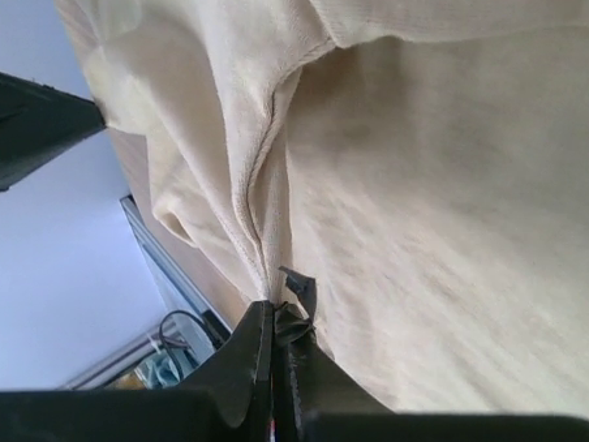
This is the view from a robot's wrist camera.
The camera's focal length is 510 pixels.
Prompt: Which is nearer in depth, point 34,320 or point 57,51? Answer in a sentence.
Response: Of point 34,320 and point 57,51, the camera is closer to point 57,51.

Prompt: Please give distance of point 54,351 from point 347,269. Answer in a sentence.
Response: The vector from point 54,351 to point 347,269 has a length of 66.5 cm.

Prompt: Need to know the nearer one: point 54,351 or point 347,269. Answer in a sentence.
Response: When point 54,351 and point 347,269 are compared by distance to the camera, the closer is point 347,269.

Prompt: Say which is nearer to the lens: point 377,164 or point 465,56. Answer in a sentence.
Response: In this photo, of point 377,164 and point 465,56, the one closer to the camera is point 465,56.

Prompt: how far between point 57,51 and point 360,29
Answer in a sentence.
Response: The actual distance between point 57,51 and point 360,29 is close to 48.5 cm.

Prompt: How far away from the viewer does point 360,29 sit? Tell me briefly.
Response: The picture puts point 360,29 at a depth of 12.2 cm.

